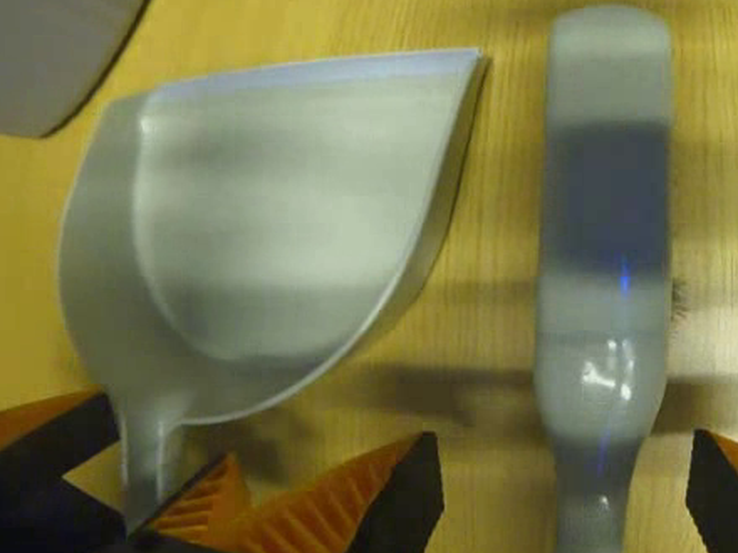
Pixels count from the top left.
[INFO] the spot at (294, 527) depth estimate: 10.3 centimetres.
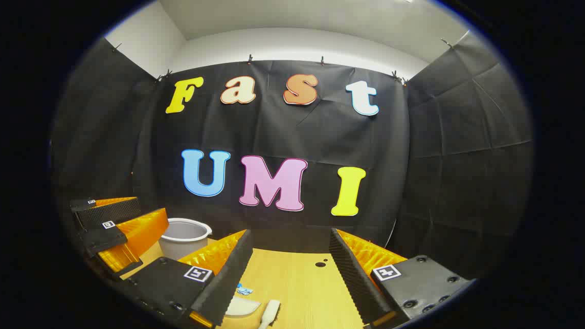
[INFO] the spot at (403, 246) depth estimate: 62.8 centimetres.
